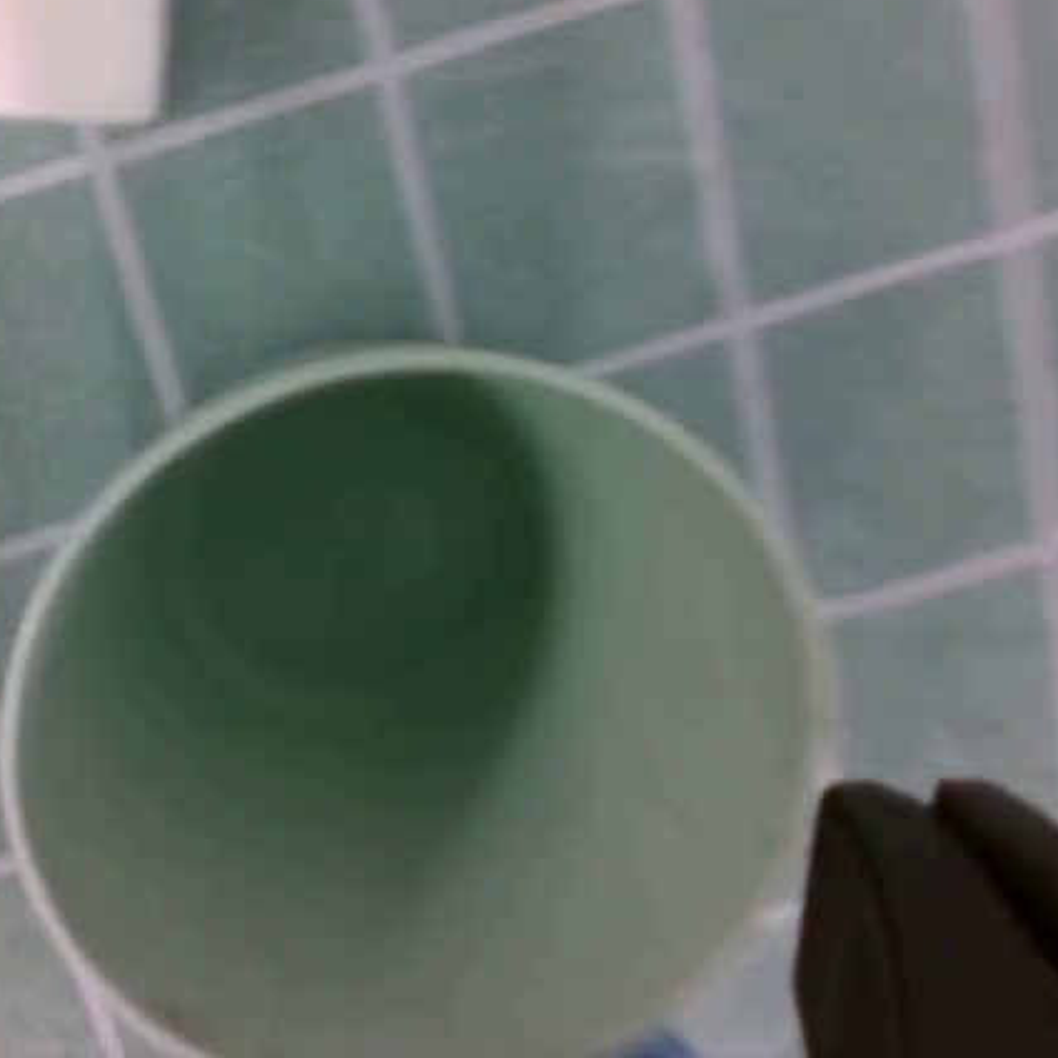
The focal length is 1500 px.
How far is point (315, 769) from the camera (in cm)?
20.5
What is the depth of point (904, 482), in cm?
21.9
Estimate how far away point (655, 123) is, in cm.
20.2
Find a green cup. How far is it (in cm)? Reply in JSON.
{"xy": [415, 727], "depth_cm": 21.2}
